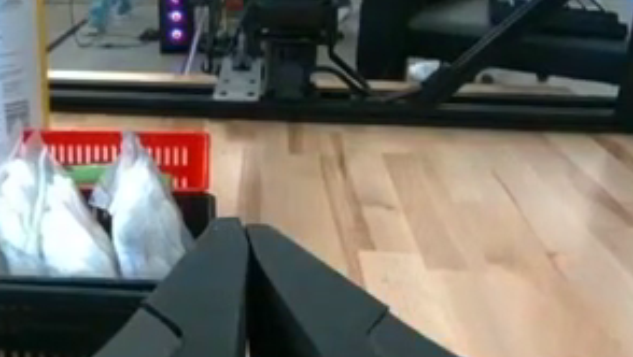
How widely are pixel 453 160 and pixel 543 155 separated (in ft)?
0.250

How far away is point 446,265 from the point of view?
0.427 metres

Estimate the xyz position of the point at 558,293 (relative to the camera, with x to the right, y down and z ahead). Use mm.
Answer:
(127, 61, 414)

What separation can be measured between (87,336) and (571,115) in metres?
0.503

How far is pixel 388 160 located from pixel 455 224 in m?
0.096

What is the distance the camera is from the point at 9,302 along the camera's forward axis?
32.2cm

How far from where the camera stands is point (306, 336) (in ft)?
0.242

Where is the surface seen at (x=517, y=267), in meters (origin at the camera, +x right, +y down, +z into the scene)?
(0.111, 0.050, 0.431)

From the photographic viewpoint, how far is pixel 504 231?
0.468 meters

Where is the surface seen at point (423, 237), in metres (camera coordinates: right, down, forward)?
(0.062, 0.036, 0.451)

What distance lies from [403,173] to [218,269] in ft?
1.473

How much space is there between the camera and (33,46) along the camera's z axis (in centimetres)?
60.2

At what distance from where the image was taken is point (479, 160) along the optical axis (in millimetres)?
560

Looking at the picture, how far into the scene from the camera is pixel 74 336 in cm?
33.0

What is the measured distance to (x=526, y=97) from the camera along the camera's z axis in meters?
0.675

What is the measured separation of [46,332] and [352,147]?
30.4 centimetres

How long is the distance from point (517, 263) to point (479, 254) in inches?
0.83

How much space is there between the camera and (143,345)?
6.6 centimetres
